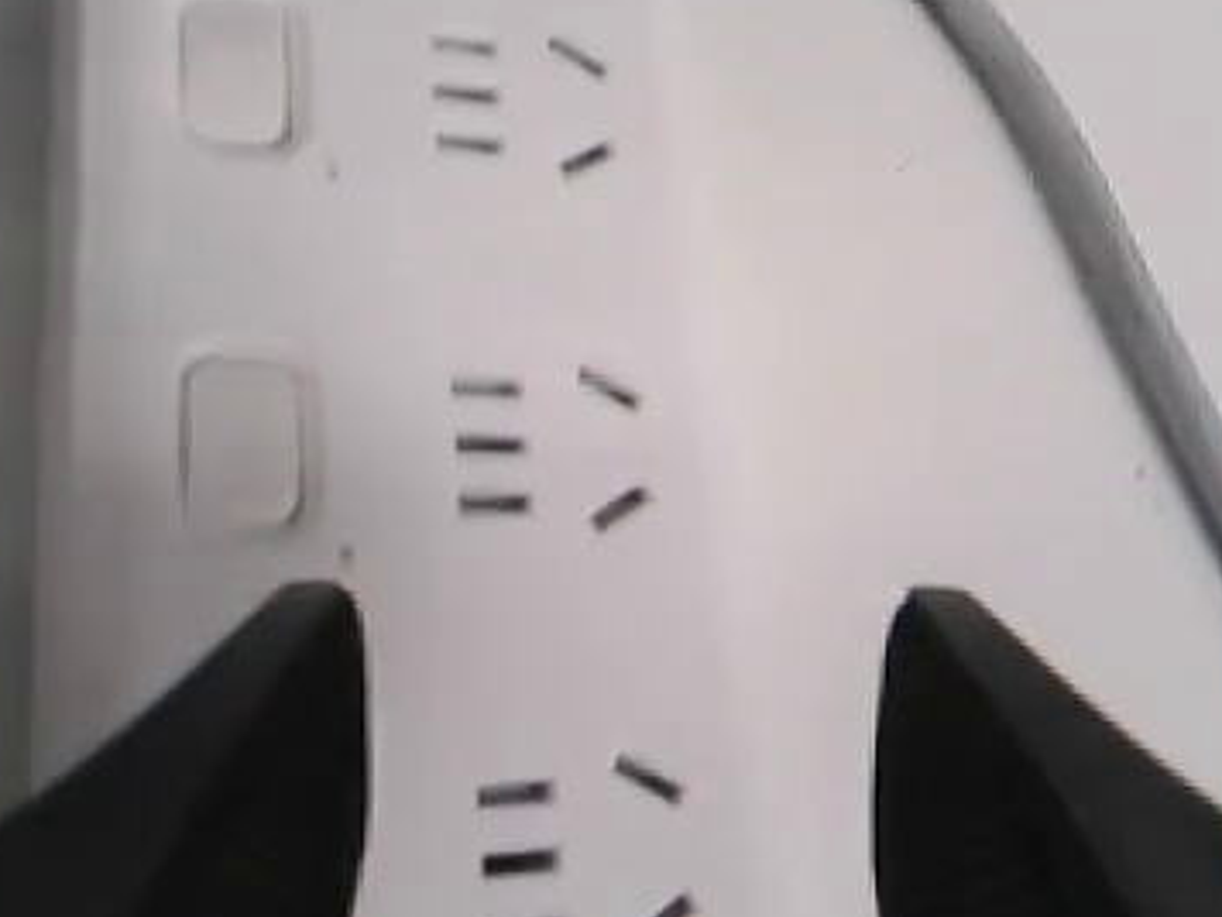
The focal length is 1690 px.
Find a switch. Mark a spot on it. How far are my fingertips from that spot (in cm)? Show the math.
Where the fingertips would meet: at (628, 794), depth ≈ 12.0 cm
Switch: at (238, 406), depth ≈ 16.8 cm
Ahead = object depth - fingertip depth = 16.8 - 12.0 = 4.8 cm
Right of the fingertips ≈ -3.8 cm
Down from the fingertips ≈ -2.5 cm
Straight-line distance = √(ahead² + right² + down²) = √(4.8² + (-3.8)² + (-2.5)²) = 6.6 cm
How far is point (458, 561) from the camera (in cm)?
17.1
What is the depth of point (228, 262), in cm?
17.3
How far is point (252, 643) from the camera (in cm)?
10.4
